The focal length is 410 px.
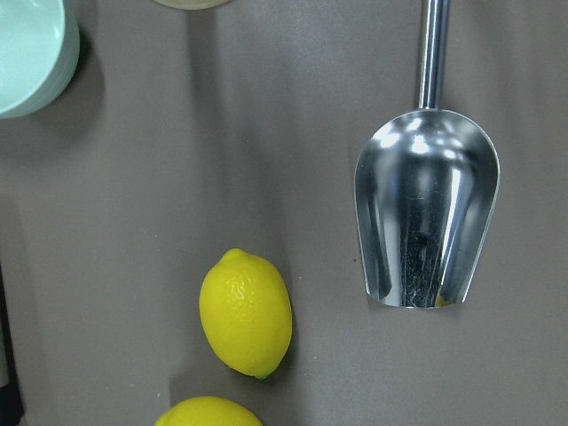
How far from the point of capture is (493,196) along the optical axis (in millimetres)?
286

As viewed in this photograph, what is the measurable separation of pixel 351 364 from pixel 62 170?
11.64 inches

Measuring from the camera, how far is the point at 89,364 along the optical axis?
0.35 meters

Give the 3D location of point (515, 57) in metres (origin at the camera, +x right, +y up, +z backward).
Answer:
(0.180, 0.121, -0.320)

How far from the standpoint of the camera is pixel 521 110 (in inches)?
12.52

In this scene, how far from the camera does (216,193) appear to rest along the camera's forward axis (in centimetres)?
34.4

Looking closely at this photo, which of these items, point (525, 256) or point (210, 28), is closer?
point (525, 256)

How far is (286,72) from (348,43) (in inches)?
2.18

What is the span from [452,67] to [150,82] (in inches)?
9.85

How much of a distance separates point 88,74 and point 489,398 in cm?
42.5

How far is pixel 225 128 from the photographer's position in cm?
34.5

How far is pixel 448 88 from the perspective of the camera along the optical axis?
0.33m

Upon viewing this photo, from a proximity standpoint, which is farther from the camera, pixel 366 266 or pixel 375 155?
pixel 366 266

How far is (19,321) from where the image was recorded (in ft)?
1.18

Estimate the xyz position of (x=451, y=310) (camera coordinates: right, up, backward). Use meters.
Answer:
(0.130, -0.077, -0.320)

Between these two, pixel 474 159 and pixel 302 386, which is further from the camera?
pixel 302 386

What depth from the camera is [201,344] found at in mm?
342
